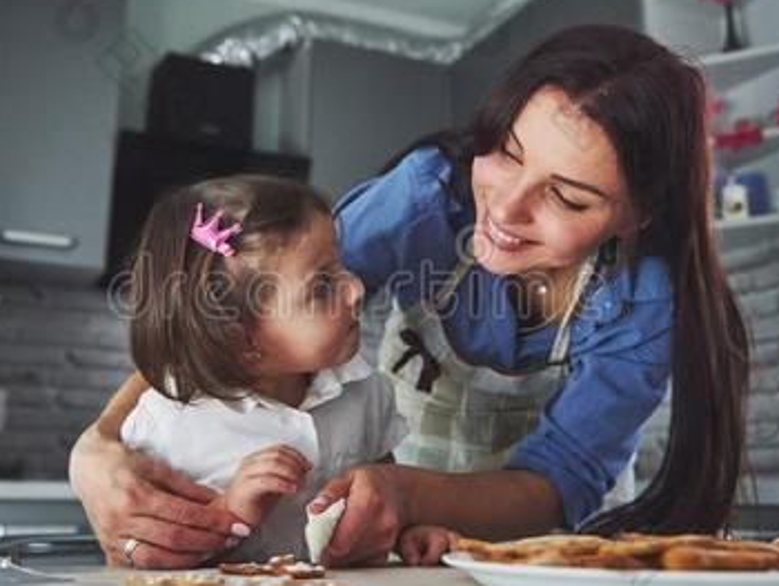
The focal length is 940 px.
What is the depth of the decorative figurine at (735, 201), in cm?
209.6
